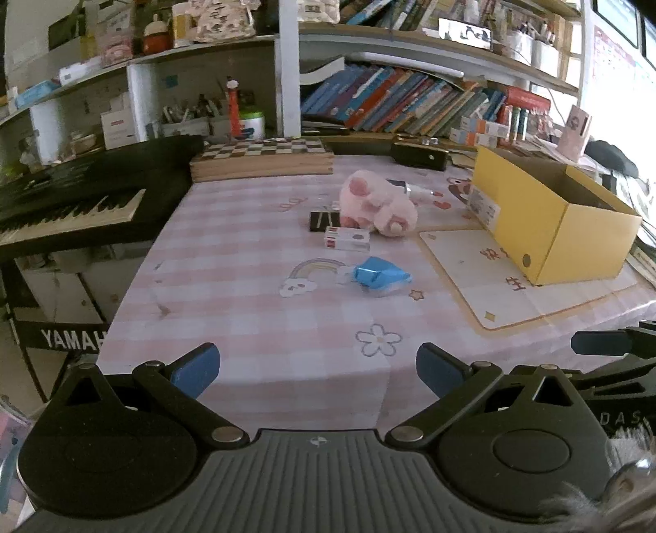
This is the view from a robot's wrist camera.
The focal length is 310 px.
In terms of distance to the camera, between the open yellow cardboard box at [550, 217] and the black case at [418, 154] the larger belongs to the black case.
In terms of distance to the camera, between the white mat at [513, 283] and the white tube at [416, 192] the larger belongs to the white tube.
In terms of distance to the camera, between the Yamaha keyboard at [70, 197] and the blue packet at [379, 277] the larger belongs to the Yamaha keyboard.
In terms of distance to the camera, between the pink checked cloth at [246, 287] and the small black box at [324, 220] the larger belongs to the small black box.
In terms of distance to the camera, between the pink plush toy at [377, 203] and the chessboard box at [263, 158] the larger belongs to the chessboard box.
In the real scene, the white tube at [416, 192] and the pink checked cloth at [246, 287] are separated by 327 millimetres, point to point.
